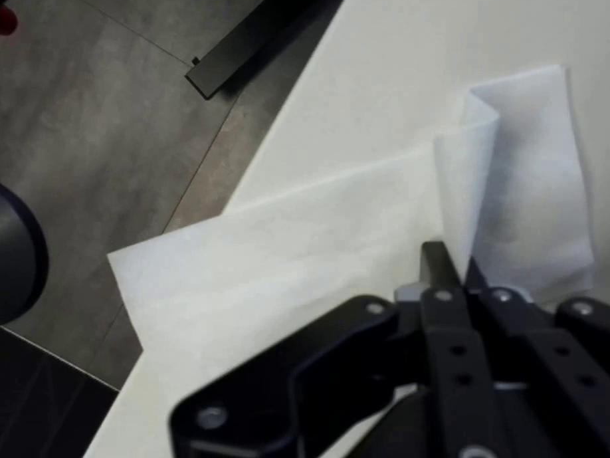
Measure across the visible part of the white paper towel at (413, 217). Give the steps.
True size ≈ 16.9 cm
Edges: (127, 307), (578, 166)
Apparent size = √((578 − 127)² + (307 − 166)²) = 473 px
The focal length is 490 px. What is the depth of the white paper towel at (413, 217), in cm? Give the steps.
Distance = focal length × true size / apparent size = 490 × 16.9 / 473 = 17.5 cm
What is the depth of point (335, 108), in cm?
16.8
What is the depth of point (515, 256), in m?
0.175
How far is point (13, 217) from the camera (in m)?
1.166
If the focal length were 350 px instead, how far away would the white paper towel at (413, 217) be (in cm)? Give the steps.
Distance = focal length × true size / apparent size = 350 × 16.9 / 473 = 12.5 cm
